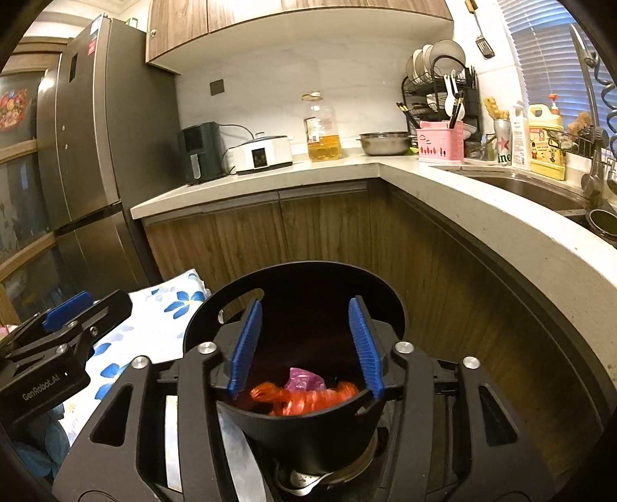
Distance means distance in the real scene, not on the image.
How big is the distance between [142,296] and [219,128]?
1.071 metres

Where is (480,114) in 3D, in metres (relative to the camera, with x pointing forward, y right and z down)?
(0.710, 0.789, -0.593)

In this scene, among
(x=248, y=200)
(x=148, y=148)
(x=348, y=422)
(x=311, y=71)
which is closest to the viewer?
(x=348, y=422)

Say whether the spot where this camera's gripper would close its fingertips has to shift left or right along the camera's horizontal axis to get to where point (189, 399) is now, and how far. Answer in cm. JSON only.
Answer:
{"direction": "left", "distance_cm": 3.4}

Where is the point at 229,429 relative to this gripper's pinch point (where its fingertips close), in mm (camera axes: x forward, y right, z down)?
(54, -82, 158)

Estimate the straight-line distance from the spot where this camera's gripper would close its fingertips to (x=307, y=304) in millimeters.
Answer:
218

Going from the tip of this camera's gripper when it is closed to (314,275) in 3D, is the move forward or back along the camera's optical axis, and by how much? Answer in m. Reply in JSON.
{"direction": "forward", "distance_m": 0.195}

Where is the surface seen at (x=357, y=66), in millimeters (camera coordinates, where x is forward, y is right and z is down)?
(1012, 289, -1006)

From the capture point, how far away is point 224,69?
1033 mm

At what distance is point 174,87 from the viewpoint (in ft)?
3.377

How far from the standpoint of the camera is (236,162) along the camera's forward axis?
3.293 ft

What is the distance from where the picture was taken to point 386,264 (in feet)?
2.703

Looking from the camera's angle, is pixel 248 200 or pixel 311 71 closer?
pixel 248 200

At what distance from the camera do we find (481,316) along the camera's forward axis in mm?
256

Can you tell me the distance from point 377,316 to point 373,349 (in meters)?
0.204

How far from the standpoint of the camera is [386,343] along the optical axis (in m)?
0.082

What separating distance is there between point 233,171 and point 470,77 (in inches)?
51.30

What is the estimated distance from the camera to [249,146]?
926 millimetres

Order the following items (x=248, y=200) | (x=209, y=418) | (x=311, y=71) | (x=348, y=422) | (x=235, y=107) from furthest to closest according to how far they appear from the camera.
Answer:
(x=235, y=107) > (x=311, y=71) > (x=248, y=200) > (x=348, y=422) > (x=209, y=418)

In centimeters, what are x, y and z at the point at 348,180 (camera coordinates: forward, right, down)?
(74.3, 14.0, -21.2)

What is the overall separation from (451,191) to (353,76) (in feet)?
3.799

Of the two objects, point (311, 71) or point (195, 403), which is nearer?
point (195, 403)

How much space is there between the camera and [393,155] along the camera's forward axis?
38.97 inches

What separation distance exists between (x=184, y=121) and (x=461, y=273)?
153.5cm

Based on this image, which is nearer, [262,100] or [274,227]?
[274,227]

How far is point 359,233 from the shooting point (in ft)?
2.664

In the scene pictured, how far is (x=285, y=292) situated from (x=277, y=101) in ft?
3.850
